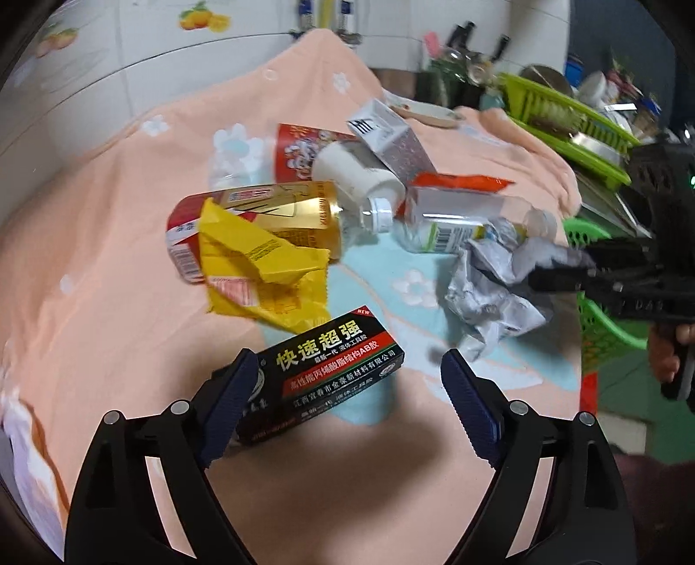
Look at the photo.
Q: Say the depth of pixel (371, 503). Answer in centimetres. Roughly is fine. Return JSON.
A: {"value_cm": 11}
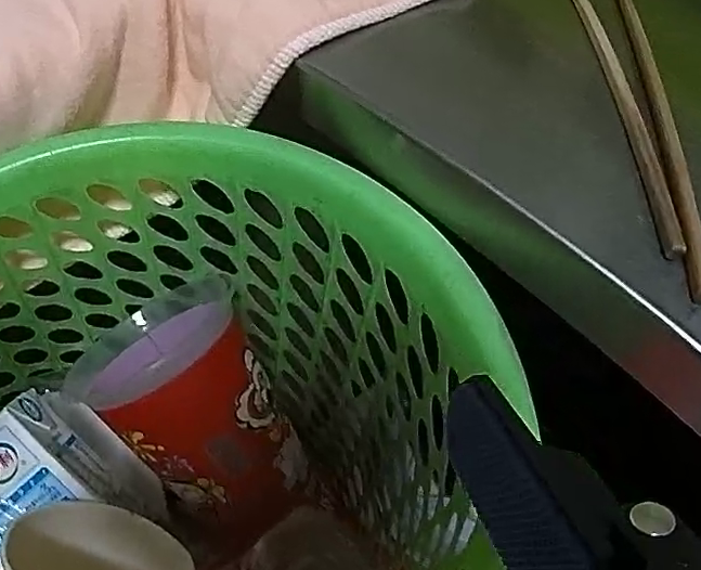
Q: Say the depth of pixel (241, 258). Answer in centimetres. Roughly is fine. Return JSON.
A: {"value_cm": 30}
